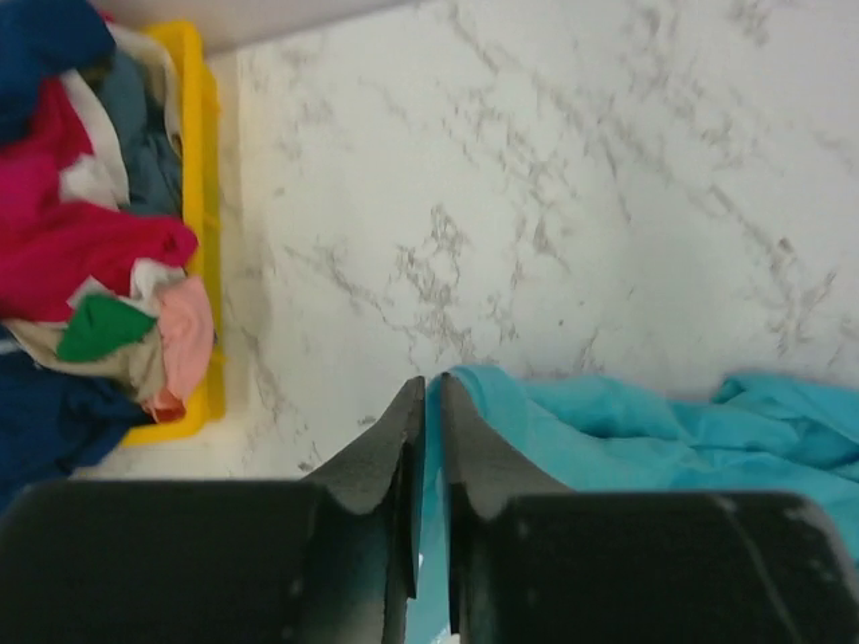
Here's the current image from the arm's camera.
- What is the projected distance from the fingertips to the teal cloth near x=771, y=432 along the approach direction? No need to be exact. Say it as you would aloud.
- eighty-nine millimetres
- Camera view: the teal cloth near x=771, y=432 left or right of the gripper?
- right
